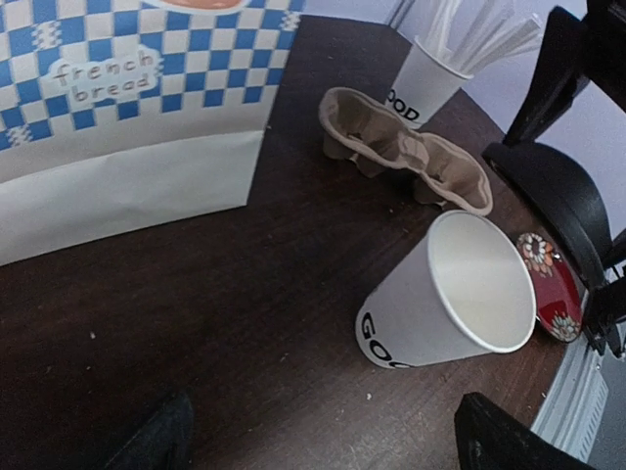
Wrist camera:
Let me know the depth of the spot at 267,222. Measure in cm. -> 26.4 cm or so.
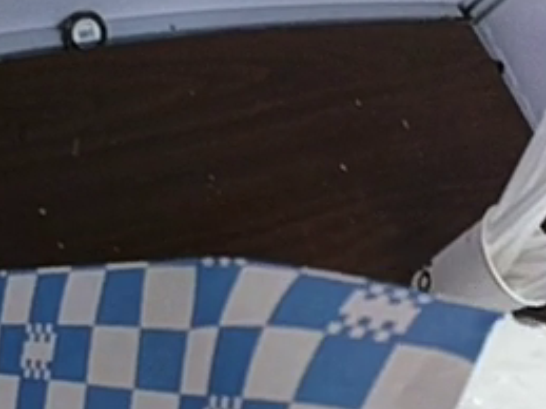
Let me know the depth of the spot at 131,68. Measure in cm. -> 58.4 cm or so.
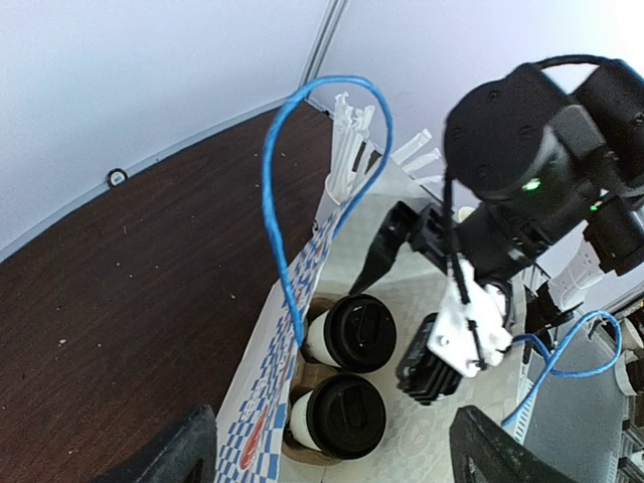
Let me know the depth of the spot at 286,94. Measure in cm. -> 81.4 cm or so.
